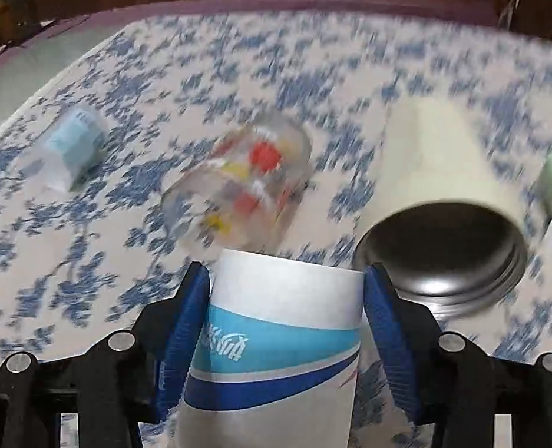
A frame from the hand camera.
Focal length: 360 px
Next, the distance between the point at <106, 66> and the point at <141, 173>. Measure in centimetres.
31.3 cm
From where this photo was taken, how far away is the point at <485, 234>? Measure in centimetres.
18.6 cm
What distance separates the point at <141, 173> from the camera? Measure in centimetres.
30.7 cm
